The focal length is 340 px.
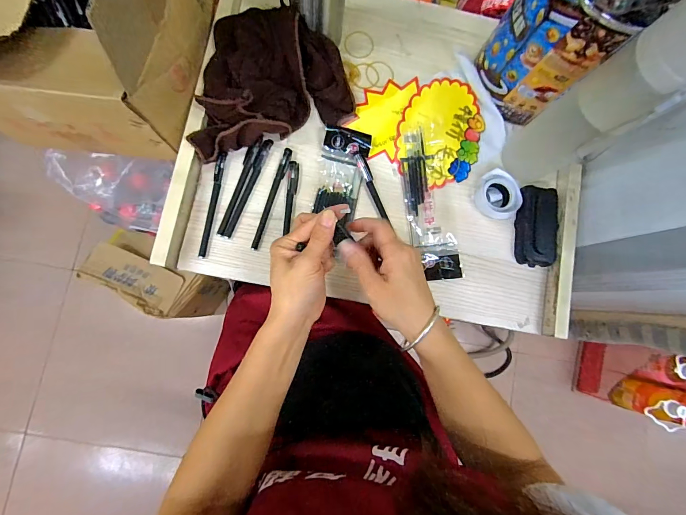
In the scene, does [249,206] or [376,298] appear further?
[249,206]

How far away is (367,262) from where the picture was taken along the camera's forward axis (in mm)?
336

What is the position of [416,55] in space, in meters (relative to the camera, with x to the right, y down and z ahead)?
(0.106, -0.291, 0.488)

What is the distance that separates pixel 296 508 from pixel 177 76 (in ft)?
1.452

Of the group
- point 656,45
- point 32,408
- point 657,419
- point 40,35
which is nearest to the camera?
point 656,45

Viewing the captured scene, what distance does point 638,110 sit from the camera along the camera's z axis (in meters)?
0.289

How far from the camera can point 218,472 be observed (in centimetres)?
30.8

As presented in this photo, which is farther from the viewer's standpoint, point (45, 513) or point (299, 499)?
point (45, 513)

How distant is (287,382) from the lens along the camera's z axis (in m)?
0.344

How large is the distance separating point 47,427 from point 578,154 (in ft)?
4.619

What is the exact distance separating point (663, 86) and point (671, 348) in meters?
0.505

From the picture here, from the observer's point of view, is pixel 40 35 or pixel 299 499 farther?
pixel 40 35

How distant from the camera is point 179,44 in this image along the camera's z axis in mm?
372

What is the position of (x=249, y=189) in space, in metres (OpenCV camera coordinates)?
(-0.123, -0.090, 0.446)

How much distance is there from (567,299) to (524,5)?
347mm

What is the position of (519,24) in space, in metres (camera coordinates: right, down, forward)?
(0.196, -0.259, 0.377)

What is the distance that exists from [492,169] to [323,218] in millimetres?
270

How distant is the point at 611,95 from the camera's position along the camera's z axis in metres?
0.308

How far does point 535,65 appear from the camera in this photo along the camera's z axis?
0.386 meters

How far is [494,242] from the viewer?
1.535 ft

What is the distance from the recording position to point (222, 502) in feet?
1.009

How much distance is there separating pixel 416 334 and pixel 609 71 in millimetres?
296

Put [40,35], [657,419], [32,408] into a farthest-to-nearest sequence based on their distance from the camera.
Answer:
[32,408] → [657,419] → [40,35]
